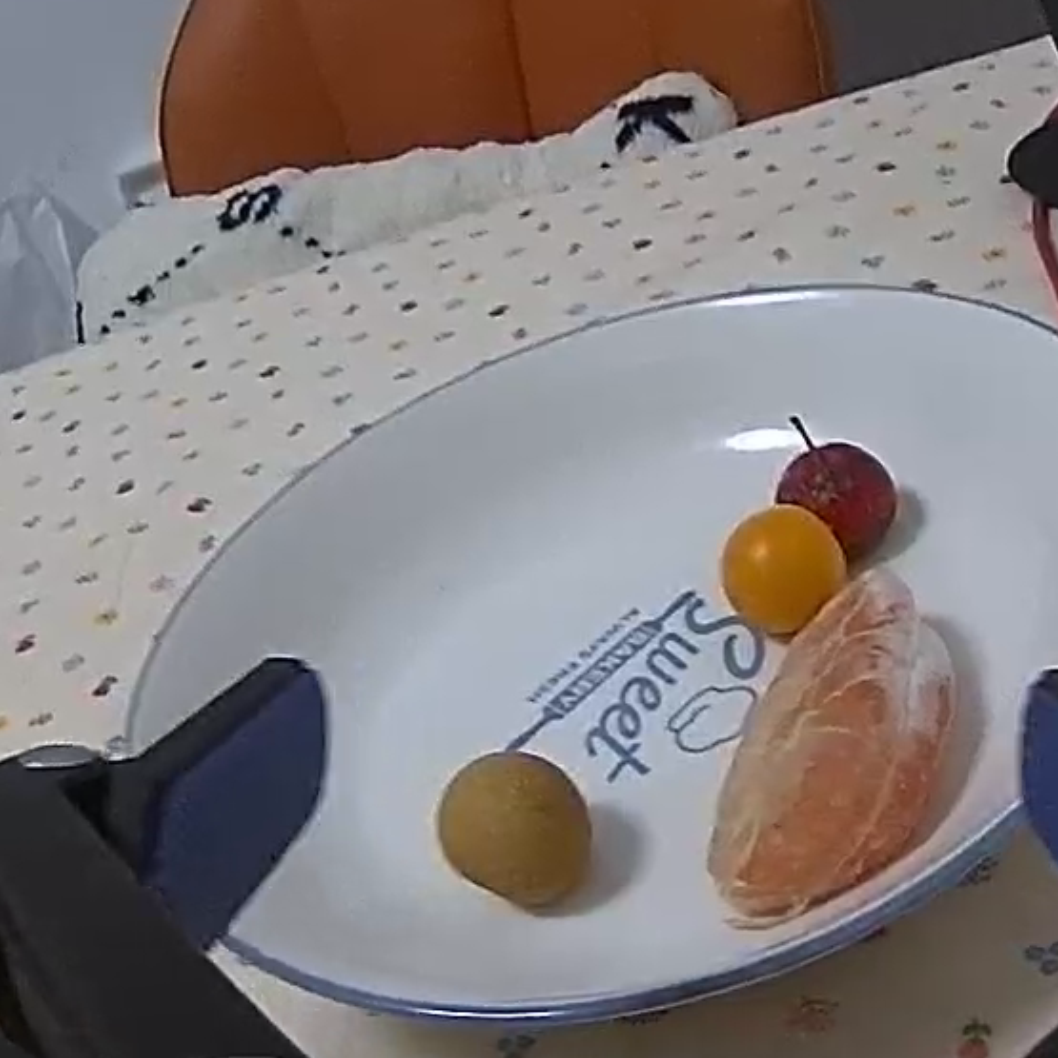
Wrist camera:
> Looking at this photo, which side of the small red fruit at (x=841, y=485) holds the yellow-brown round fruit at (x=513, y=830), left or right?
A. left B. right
A.
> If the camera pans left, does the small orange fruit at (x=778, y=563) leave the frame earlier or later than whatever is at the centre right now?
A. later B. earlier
B.
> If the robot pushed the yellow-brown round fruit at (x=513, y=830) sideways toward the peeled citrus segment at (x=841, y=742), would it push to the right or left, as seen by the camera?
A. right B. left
A.
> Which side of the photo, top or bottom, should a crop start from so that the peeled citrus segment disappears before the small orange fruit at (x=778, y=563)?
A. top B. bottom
B.
